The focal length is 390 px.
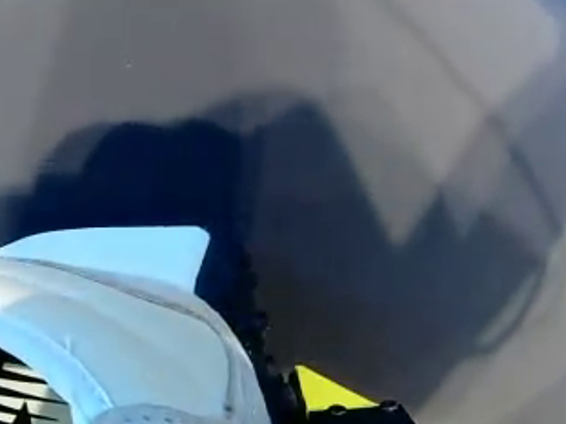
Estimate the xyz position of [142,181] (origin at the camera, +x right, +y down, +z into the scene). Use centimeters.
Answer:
(-5.5, -1.2, 14.5)

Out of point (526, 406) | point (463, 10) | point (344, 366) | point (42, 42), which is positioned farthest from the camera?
point (526, 406)

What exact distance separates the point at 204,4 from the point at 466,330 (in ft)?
0.697

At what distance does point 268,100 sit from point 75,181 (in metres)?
0.087

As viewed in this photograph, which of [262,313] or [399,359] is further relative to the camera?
[399,359]

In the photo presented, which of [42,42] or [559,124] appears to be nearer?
[42,42]

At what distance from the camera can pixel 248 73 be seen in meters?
0.157

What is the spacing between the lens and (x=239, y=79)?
15.6cm

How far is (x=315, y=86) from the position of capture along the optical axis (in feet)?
0.543

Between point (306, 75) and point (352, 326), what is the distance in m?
0.116

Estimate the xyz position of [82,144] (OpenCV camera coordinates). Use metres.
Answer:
(-0.080, -0.028, 0.138)

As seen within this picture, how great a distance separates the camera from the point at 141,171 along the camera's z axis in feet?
0.475

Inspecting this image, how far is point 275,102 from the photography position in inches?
6.31

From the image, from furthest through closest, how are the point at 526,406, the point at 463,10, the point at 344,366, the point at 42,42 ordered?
the point at 526,406
the point at 463,10
the point at 344,366
the point at 42,42

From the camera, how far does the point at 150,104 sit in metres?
0.146

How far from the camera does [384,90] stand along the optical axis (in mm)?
175

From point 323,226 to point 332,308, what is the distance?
37mm

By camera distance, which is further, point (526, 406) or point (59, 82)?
point (526, 406)

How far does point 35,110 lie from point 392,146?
0.526 ft

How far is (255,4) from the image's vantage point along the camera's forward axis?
15.8 cm

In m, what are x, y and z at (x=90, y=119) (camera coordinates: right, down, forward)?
(-0.077, -0.038, 0.139)

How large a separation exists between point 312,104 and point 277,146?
0.025 m

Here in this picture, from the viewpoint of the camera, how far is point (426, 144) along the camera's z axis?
182mm
